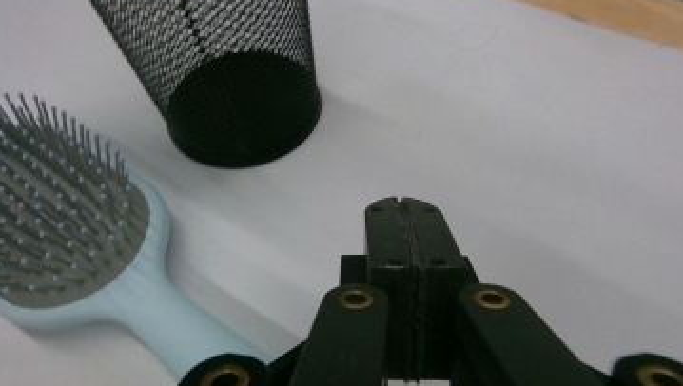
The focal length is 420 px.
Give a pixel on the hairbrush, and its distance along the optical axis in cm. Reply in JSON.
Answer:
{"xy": [77, 255], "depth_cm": 16.5}

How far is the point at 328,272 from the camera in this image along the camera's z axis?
0.575ft

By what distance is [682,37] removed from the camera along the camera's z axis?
0.279 metres

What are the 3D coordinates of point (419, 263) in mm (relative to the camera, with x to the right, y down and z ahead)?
(15, 14, 78)

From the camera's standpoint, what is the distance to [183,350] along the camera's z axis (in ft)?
0.528

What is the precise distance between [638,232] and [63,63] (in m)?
0.326

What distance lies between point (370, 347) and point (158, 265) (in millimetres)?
147

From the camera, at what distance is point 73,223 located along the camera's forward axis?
0.550 ft

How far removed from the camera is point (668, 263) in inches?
6.62

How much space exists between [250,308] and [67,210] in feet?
0.268

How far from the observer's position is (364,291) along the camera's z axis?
0.241ft

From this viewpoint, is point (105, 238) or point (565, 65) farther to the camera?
point (565, 65)

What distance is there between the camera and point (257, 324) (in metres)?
0.165

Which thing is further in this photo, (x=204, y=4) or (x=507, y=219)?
(x=507, y=219)

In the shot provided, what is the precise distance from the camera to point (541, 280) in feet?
0.550

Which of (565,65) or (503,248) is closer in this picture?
(503,248)

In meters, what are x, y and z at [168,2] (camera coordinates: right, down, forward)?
(-0.054, -0.060, 0.135)

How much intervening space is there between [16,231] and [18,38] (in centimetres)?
17.9
